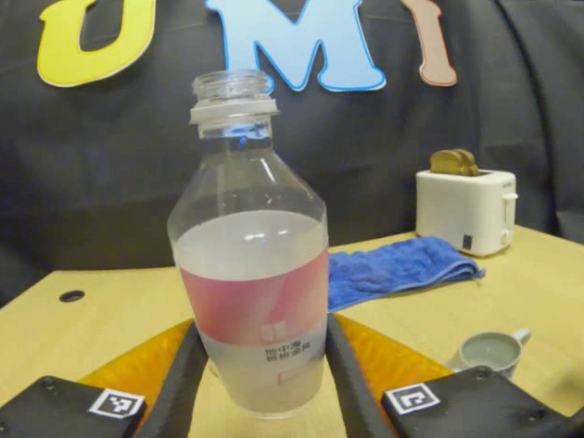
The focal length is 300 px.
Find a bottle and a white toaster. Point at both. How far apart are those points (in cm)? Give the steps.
Bottle: at (248, 226), depth ≈ 9.3 cm
White toaster: at (463, 203), depth ≈ 47.2 cm
Gap across the image ≈ 40.3 cm
Depth gap = 47.2 - 9.3 = 37.9 cm
Total distance = sqrt(gap across the image^2 + depth gap^2) = sqrt(40.3^2 + 37.9^2) = 55.3 cm
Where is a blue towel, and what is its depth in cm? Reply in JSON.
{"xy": [413, 263], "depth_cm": 42.2}
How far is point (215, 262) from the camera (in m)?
0.094
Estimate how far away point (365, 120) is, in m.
0.608
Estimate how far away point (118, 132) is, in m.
0.570
